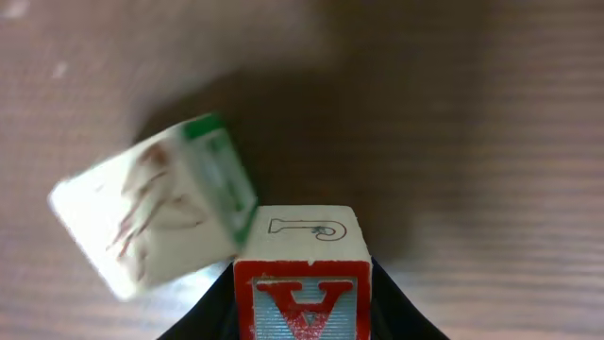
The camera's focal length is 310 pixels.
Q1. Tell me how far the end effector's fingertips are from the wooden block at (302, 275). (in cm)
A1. 3.0 centimetres

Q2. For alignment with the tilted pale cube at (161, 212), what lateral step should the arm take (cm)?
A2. Left: 2.8 centimetres

